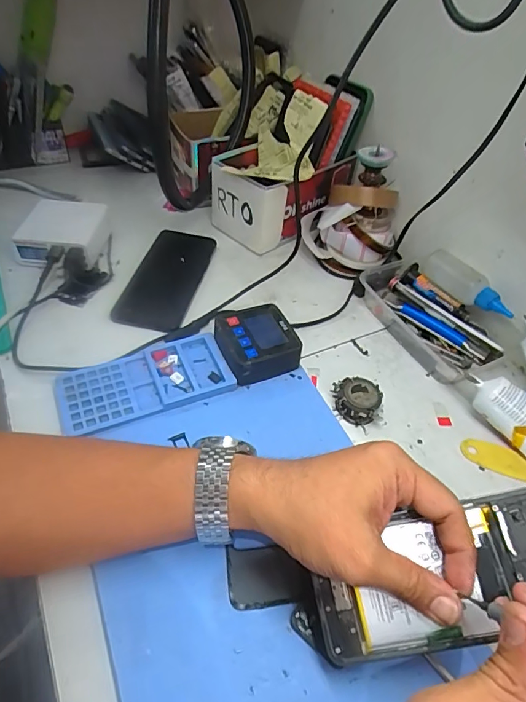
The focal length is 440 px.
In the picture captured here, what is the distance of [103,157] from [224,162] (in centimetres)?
23.4

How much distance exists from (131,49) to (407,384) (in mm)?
644

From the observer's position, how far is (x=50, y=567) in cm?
28.5

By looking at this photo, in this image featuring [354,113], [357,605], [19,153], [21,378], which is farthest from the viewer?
[19,153]

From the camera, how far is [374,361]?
46.1cm

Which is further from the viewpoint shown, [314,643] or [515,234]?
[515,234]

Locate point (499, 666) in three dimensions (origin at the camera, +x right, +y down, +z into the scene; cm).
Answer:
(10.0, 13.3, 18.5)

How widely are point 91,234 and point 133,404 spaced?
256mm

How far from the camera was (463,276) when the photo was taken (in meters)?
0.474

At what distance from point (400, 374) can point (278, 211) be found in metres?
0.238

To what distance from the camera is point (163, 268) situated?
1.692ft

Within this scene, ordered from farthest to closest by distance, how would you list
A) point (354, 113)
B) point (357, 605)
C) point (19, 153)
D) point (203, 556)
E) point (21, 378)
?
1. point (19, 153)
2. point (354, 113)
3. point (21, 378)
4. point (203, 556)
5. point (357, 605)

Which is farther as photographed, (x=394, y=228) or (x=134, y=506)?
(x=394, y=228)

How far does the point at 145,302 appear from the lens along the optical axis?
18.96 inches

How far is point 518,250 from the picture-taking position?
442 mm

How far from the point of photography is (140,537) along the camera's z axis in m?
0.273

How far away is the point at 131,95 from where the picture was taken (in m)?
0.705

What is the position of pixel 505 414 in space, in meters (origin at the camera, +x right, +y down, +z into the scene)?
(0.215, 0.056, 0.389)

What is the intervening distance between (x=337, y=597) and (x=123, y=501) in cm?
14.3

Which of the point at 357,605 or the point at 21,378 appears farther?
the point at 21,378

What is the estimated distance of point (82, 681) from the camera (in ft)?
0.859

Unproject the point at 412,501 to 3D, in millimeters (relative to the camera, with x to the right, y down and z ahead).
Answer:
(88, 88, 257)

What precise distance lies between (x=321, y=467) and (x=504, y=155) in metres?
0.356
